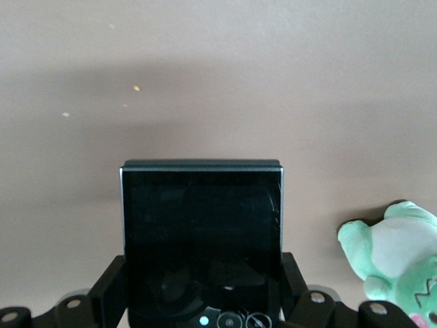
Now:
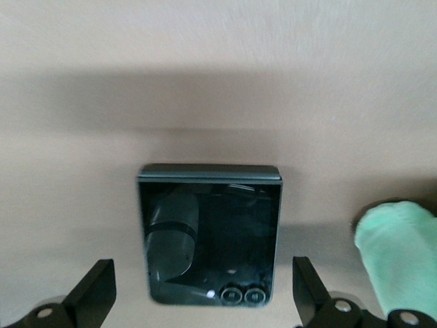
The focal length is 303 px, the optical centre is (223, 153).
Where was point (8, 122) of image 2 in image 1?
hidden
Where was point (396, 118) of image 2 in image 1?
[350, 188]
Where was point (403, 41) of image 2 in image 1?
[350, 162]
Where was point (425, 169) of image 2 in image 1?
[364, 206]
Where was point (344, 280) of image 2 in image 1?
[335, 255]
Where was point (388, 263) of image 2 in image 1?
[351, 246]
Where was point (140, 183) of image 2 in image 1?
moved
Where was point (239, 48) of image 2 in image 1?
[288, 170]
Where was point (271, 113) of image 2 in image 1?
[301, 191]
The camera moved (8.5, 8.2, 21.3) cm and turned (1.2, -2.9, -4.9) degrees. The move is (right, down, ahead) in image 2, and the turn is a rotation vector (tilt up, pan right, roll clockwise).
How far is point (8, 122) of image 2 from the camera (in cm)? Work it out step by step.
Same point in image 1: hidden, so can't triangulate
Depth ≈ 15.2 cm
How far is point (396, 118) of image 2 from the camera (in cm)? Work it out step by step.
Same point in image 1: (350, 188)
Lens distortion: small
With the camera's turn undone = (350, 188) rotated by (-1.2, 2.9, 4.9) degrees = (365, 207)
Parallax in y = 207 − 118 = 89 px
Pixels from centre = 207 − 153 = 54 px
Depth = (focal length × move down − pixels from centre × move ahead) / parallax = (303 × 8.2 − 54 × 21.3) / 89 = (2484.6 − 1150.2) / 89 = 1334.4 / 89 = 15.0 cm
